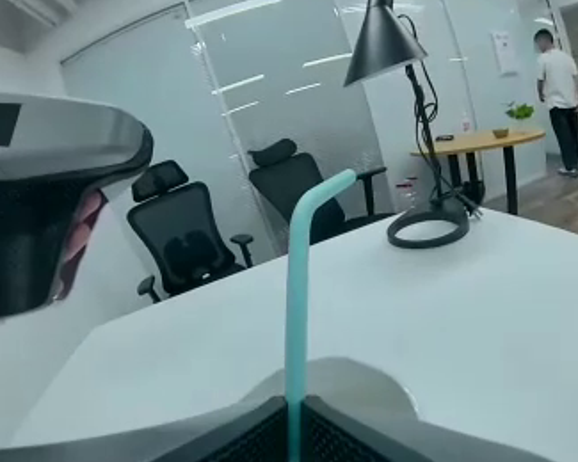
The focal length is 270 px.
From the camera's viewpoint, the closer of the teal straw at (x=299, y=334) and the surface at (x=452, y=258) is the teal straw at (x=299, y=334).
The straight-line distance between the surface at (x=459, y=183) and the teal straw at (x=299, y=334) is 80.8 inches.
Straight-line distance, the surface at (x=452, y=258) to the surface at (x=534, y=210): 95.3 inches.
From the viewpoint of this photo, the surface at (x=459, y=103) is 83.7 inches away.
